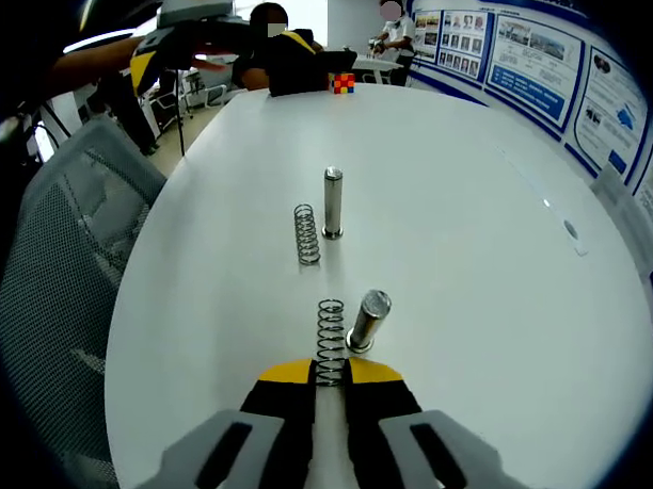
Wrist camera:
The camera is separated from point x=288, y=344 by 4.9 inches.
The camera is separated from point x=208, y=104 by 72.1 inches.
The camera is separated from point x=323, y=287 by 5.9 inches.
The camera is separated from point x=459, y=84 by 81.5 inches.
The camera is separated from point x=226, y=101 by 71.6 inches.
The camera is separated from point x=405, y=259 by 6.4 inches.
